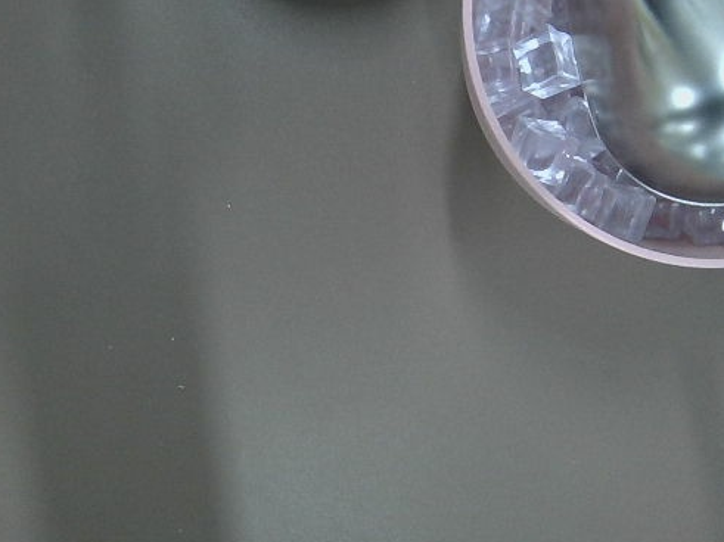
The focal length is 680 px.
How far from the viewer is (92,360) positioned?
1.160ft

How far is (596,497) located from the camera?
37.5 cm

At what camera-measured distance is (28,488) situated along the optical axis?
35.3 cm

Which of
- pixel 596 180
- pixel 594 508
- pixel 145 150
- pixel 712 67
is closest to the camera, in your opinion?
pixel 712 67

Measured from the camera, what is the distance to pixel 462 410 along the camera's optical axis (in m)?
0.37

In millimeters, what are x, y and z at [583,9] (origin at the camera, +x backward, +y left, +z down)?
(-308, -100, -118)

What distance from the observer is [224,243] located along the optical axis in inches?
14.03

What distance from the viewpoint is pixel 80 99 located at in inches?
13.73

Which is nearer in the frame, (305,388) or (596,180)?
(596,180)

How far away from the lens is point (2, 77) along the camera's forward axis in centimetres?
34.6

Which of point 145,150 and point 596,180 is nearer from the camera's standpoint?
point 596,180

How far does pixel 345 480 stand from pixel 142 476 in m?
0.11

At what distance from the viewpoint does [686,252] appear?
11.22 inches

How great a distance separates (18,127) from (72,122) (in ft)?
0.09

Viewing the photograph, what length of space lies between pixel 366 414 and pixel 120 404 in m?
0.13

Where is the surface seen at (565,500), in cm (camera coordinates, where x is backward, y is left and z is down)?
(-37.3, -10.9, 12.3)

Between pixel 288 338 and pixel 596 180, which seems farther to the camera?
pixel 288 338

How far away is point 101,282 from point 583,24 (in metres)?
0.27

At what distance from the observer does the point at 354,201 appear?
14.19 inches

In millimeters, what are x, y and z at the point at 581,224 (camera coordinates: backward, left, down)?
(-277, -88, -19)

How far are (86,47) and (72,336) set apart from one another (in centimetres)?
15.1

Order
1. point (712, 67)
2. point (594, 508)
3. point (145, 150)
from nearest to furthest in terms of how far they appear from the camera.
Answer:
point (712, 67), point (145, 150), point (594, 508)

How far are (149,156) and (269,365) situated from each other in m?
0.13
